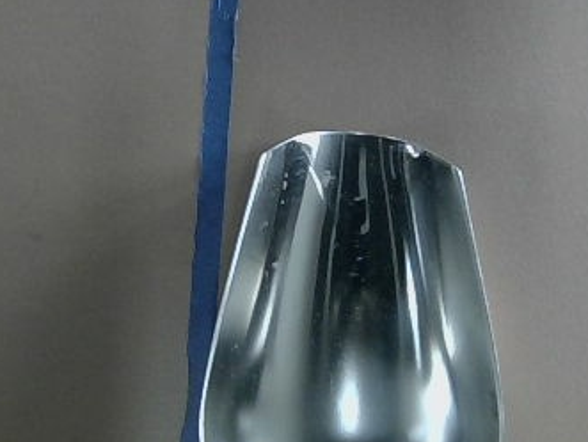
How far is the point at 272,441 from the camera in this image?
28.0cm

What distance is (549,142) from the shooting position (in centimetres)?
30.9

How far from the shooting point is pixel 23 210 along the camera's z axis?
0.30 meters

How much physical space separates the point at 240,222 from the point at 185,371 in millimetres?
59

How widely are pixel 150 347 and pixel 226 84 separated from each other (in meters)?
0.10

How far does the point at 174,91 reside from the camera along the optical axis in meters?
0.30

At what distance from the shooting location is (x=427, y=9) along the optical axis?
30.4 cm

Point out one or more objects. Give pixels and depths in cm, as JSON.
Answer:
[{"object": "metal scoop", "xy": [350, 368], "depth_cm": 28.1}]

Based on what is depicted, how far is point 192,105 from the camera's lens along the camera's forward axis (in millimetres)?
300

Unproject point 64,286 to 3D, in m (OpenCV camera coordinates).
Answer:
(-0.084, 0.024, 0.300)

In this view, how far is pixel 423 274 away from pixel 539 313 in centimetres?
5.5

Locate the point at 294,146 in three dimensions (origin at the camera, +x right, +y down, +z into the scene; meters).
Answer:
(0.000, -0.027, 0.293)

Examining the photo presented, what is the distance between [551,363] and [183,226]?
0.482 ft

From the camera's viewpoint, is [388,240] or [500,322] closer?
[388,240]

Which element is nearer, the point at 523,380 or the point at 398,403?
the point at 398,403

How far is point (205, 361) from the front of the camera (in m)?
0.30

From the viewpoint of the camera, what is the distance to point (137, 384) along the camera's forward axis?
0.30 m
